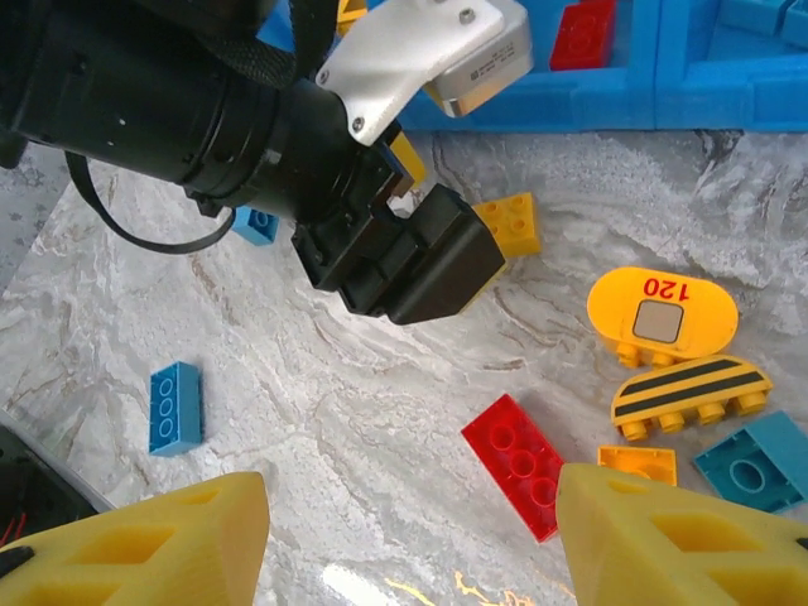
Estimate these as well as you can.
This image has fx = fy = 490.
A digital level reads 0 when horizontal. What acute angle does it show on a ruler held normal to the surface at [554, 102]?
about 2°
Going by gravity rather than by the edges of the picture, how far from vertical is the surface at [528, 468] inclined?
about 86°
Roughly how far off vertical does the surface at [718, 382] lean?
about 89°
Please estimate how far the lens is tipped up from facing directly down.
about 35°
